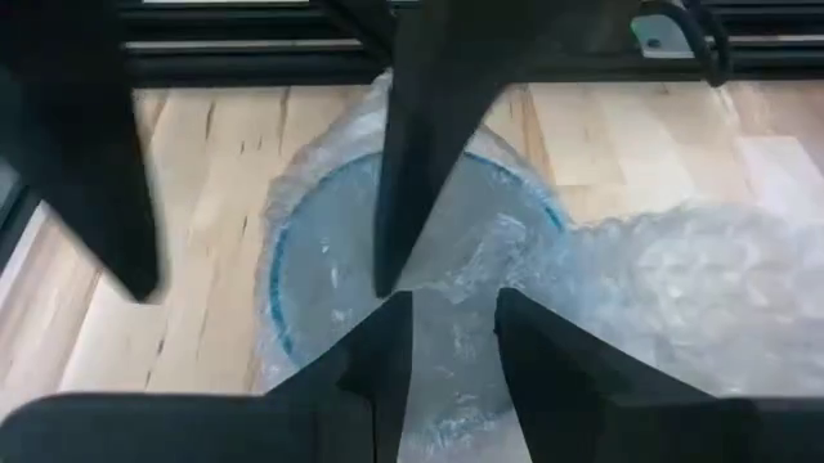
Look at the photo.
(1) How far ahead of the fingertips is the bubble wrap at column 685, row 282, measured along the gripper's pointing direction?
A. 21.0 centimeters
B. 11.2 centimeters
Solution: B
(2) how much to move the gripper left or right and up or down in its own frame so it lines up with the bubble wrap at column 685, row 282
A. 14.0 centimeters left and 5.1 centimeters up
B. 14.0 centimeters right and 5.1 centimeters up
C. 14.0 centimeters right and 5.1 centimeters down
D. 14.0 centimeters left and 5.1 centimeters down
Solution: C
